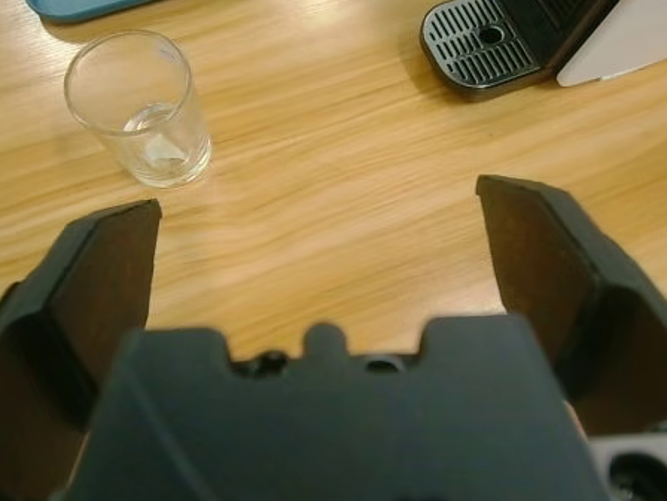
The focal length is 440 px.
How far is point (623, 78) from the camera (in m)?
0.371
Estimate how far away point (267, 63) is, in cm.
36.2
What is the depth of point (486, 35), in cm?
35.2
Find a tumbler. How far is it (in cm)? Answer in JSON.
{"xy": [136, 108], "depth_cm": 34.3}
